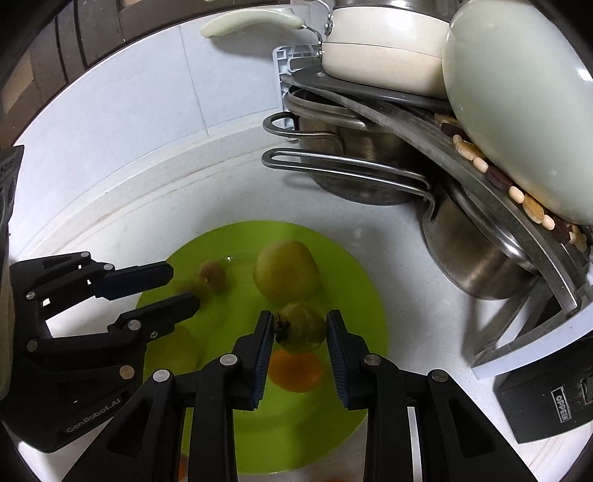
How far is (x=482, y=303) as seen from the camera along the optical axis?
0.564ft

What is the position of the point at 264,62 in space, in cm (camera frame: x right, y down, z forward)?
(-5.2, -28.3, 24.4)

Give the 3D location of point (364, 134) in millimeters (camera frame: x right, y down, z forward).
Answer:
(58, -109, 180)

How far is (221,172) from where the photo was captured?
0.319 metres

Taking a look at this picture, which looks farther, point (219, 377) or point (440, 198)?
point (440, 198)

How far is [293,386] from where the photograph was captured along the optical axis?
12.7 cm

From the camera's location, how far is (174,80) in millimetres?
212

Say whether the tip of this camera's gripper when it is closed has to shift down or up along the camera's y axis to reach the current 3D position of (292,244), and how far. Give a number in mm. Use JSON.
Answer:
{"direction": "up", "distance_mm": 44}

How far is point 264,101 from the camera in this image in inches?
11.78

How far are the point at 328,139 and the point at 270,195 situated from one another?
10.7cm

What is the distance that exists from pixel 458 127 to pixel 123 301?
35.1 centimetres

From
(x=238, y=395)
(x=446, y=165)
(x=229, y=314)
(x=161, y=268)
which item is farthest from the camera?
(x=229, y=314)

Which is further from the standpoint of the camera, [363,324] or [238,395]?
[363,324]

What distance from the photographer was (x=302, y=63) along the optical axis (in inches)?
9.18

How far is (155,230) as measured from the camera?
0.852ft

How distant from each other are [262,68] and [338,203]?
238mm

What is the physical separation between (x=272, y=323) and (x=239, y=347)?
2.5 centimetres

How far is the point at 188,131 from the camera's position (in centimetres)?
28.6

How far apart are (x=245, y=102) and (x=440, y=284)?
14.06 inches

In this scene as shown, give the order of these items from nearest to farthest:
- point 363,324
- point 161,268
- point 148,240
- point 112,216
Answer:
point 161,268, point 363,324, point 148,240, point 112,216

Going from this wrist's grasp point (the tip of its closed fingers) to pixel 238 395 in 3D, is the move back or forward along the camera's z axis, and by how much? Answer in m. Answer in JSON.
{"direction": "back", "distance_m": 0.064}

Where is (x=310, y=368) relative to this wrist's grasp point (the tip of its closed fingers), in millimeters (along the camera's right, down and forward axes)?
(5, 34, 1)

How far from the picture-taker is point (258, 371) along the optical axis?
0.249 ft

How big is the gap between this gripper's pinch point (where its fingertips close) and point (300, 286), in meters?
0.033

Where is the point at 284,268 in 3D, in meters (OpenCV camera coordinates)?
(-0.011, 0.009, 0.157)

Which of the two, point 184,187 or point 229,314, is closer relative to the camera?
point 229,314

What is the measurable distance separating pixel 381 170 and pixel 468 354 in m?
0.187
